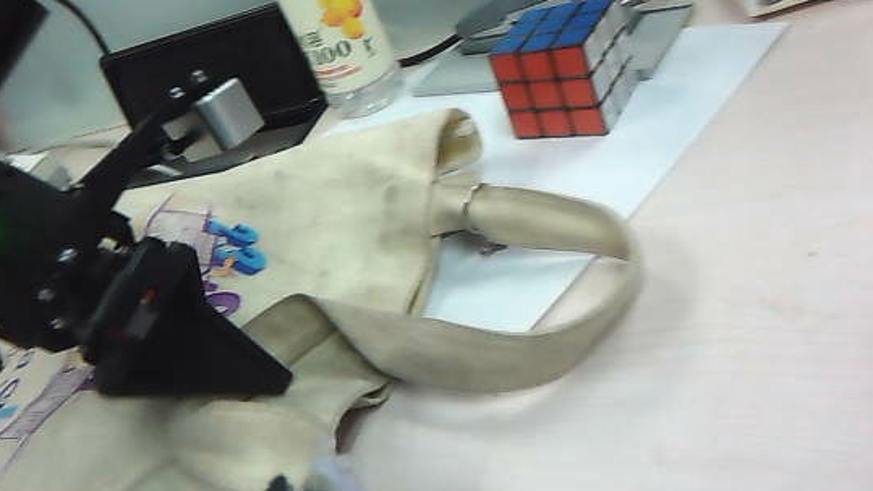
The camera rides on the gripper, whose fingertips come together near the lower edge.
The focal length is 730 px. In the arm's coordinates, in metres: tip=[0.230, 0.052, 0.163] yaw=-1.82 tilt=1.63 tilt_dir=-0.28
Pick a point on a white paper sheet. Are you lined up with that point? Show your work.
White paper sheet: at (504, 290)
Where the gripper would land if it went straight down: below the image
Error right in the image ≈ 0.020 m
Error up in the image ≈ 0.208 m
Image right, in the arm's axes = (cos(yaw), sin(yaw)) = (cos(-1.82), sin(-1.82)) = (-0.247, -0.969)
Image up, in the arm's axes = (-sin(yaw), cos(yaw)) = (0.969, -0.247)
Move = error right × image right + error up × image up = 0.020 × (-0.247, -0.969) + 0.208 × (0.969, -0.247) = (0.197, -0.071) m
New position = tip + move = (0.230, 0.052) + (0.197, -0.071) = (0.427, -0.019) m
Distance to move = √(0.197² + (-0.071)²) = 0.209 m
Lined up (within 0.02 m)? 0.209 ≥ 0.02, so no
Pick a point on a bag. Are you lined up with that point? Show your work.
Bag: at (65, 486)
Where the gripper would land if it went straight down: below the image
Error right in the image ≈ -0.181 m
Error up in the image ≈ 0.155 m
Image right, in the arm's axes = (cos(yaw), sin(yaw)) = (cos(-1.82), sin(-1.82)) = (-0.247, -0.969)
Image up, in the arm's axes = (-sin(yaw), cos(yaw)) = (0.969, -0.247)
Move = error right × image right + error up × image up = -0.181 × (-0.247, -0.969) + 0.155 × (0.969, -0.247) = (0.195, 0.137) m
New position = tip + move = (0.230, 0.052) + (0.195, 0.137) = (0.425, 0.189) m
Distance to move = √(0.195² + 0.137²) = 0.238 m
Lined up (within 0.02 m)? 0.238 ≥ 0.02, so no
